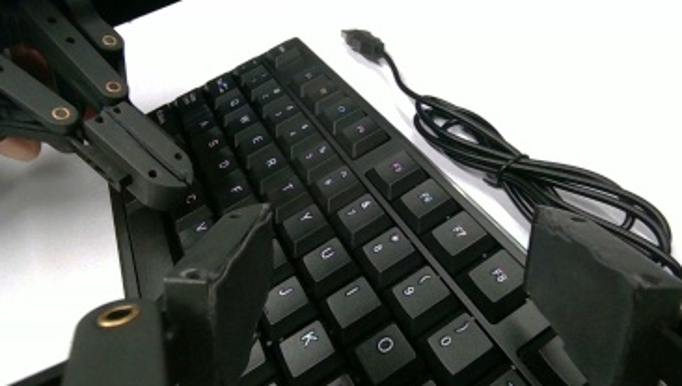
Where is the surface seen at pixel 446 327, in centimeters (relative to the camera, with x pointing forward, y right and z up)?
(11.4, 3.0, -3.8)

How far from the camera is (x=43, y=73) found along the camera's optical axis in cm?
17.8

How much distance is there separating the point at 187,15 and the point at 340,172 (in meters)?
0.27

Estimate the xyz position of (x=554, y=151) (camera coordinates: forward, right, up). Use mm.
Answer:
(172, 93, 18)

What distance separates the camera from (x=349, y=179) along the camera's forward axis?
0.16 metres

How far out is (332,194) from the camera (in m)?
0.16

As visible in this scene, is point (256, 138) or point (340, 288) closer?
point (340, 288)

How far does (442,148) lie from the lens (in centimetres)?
17.8

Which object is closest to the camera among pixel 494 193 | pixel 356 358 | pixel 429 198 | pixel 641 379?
pixel 641 379

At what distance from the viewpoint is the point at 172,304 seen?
0.214 ft

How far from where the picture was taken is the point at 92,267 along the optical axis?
0.19m

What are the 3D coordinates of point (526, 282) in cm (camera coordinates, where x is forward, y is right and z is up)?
(10.5, 4.9, -2.4)

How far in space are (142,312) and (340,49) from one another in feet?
0.76

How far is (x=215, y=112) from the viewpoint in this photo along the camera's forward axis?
221mm

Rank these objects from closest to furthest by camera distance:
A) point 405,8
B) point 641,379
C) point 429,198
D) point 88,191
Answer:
point 641,379 → point 429,198 → point 88,191 → point 405,8

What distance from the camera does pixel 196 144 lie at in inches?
7.97

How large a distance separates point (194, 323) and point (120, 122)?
0.393 ft

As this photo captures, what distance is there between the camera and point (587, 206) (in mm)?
148

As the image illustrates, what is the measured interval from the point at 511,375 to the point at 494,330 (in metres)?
0.01

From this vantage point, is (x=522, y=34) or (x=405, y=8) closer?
(x=522, y=34)

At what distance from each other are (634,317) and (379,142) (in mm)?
124

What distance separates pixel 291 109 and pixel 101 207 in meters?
0.11

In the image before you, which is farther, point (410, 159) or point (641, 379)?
point (410, 159)
